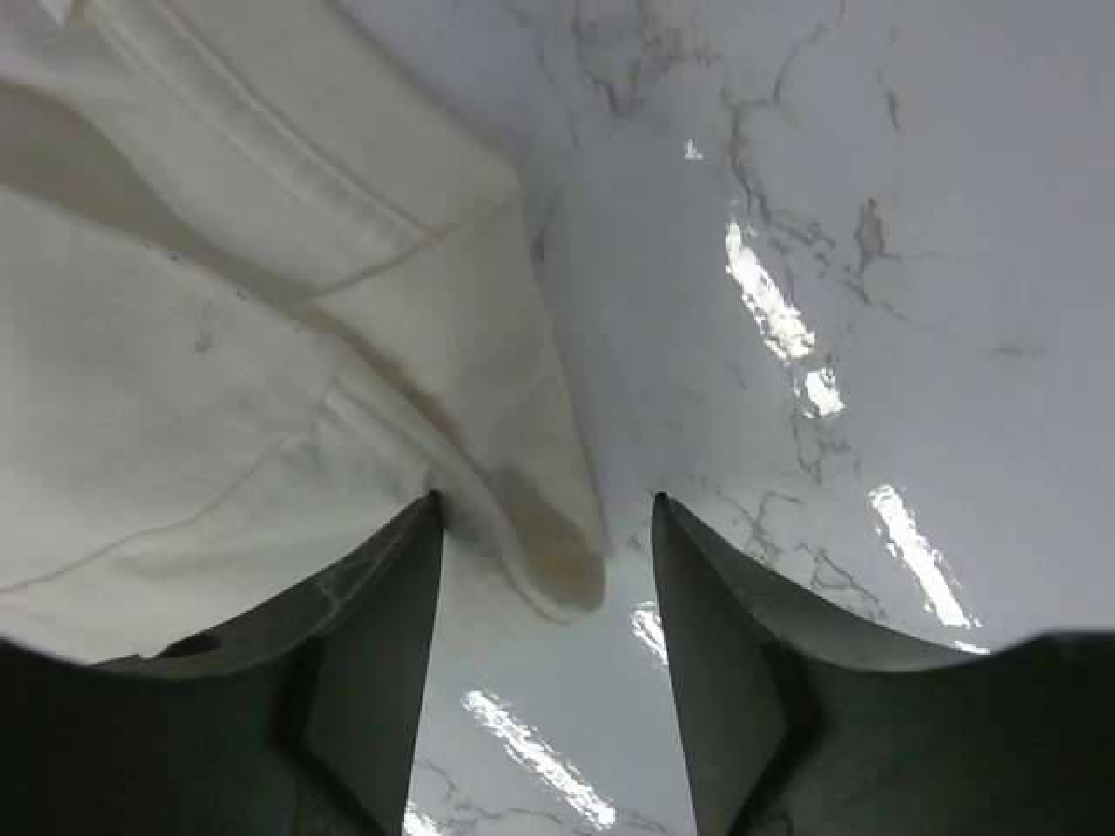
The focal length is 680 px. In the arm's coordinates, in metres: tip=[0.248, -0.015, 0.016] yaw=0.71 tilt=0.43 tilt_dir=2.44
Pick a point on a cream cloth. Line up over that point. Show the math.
Cream cloth: at (276, 326)
Spot straight below the gripper: (547, 501)
Offset right in the picture ≈ -0.055 m
Offset up in the picture ≈ 0.041 m
Picture right, in the arm's axes = (cos(yaw), sin(yaw)) = (cos(0.71), sin(0.71)) = (0.758, 0.652)
Picture up, in the arm's axes = (-sin(yaw), cos(yaw)) = (-0.652, 0.758)
Move = offset right × picture right + offset up × picture up = -0.055 × (0.758, 0.652) + 0.041 × (-0.652, 0.758) = (-0.068, -0.005) m
New position = tip + move = (0.248, -0.015) + (-0.068, -0.005) = (0.180, -0.020) m
Length of the move = √((-0.068)² + (-0.005)²) = 0.068 m
Lined up to begin with (within 0.02 m)? 0.068 ≥ 0.02, so no
